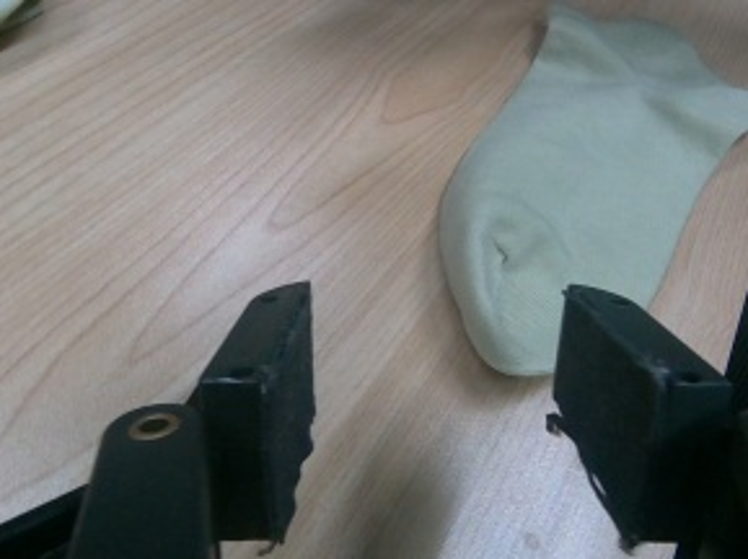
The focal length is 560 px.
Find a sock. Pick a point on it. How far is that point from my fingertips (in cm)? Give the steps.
Where the fingertips would meet: pixel (433, 348), depth ≈ 11.4 cm
Sock: pixel (586, 169), depth ≈ 18.5 cm
Ahead = object depth - fingertip depth = 18.5 - 11.4 = 7.1 cm
Right of the fingertips ≈ 5.7 cm
Down from the fingertips ≈ -5.4 cm
Total distance = √(ahead² + right² + down²) = √(7.1² + 5.7² + (-5.4)²) = 10.6 cm
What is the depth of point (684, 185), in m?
0.193
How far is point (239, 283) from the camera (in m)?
0.141
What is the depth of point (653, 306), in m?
0.166
